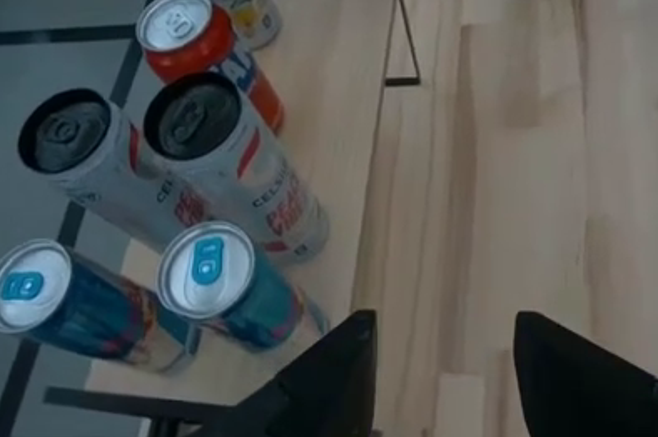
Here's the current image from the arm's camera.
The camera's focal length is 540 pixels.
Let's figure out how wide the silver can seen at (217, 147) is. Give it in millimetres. 50 millimetres.
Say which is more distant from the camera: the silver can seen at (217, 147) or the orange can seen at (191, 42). The orange can.
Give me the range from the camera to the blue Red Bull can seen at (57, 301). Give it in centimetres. 27.5 centimetres.
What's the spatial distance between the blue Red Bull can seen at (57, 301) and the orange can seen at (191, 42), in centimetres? 18.2 centimetres.
